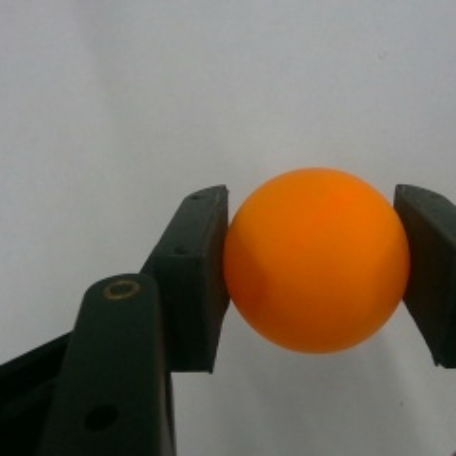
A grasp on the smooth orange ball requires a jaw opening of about 4.1 cm.
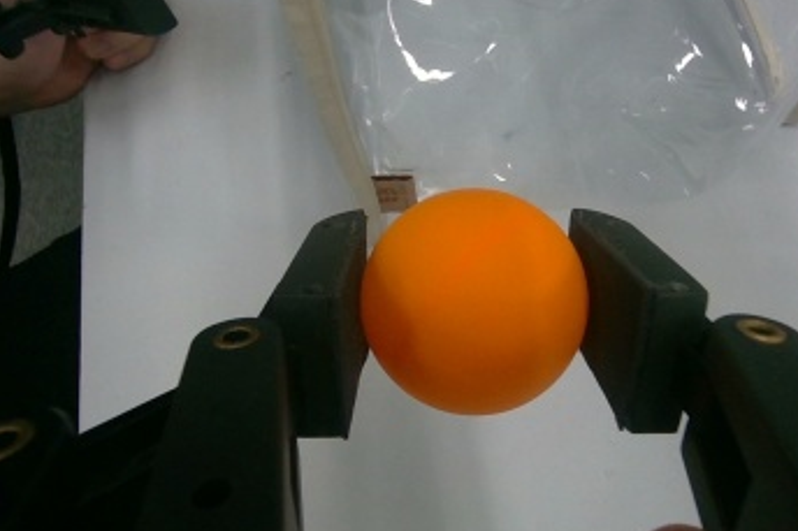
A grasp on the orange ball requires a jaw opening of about 4.2 cm.
